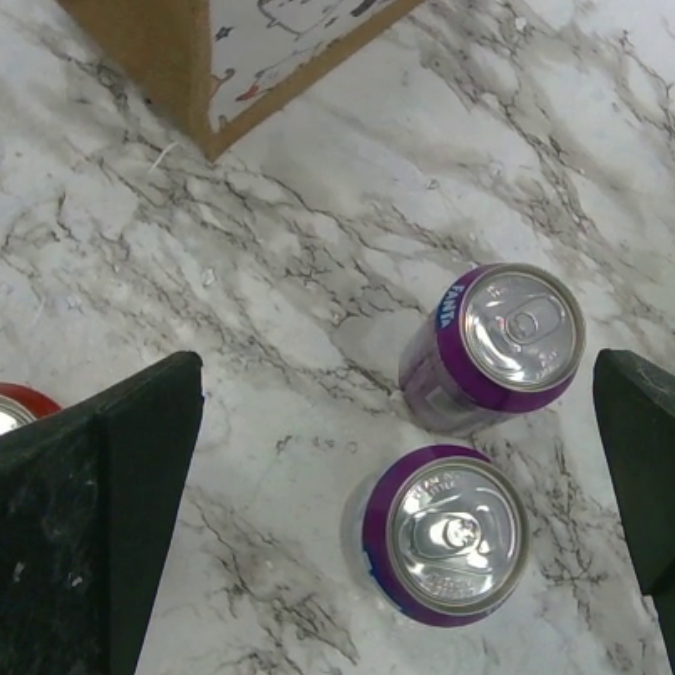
**Question:** Quick check: fingertips to the purple can located at (498, 352), along the approach axis, how far, in metres? Number only.
**Answer:** 0.064

**Question:** Quick check: fingertips to the bag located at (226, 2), along the approach axis, how far, in metres? Number only.
**Answer:** 0.190

**Question:** From the wrist camera, does the purple can located at (498, 352) show up left or right of the gripper?
**Answer:** right

**Question:** Would you say the bag is left or right of the gripper?
**Answer:** left

